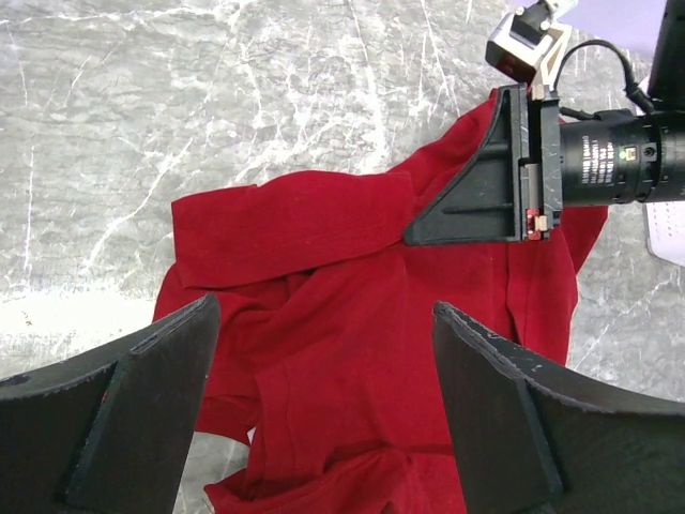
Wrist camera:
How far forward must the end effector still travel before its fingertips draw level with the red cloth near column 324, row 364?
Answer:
51 millimeters
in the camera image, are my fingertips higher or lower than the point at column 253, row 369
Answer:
higher
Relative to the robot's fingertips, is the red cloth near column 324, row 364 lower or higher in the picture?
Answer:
lower
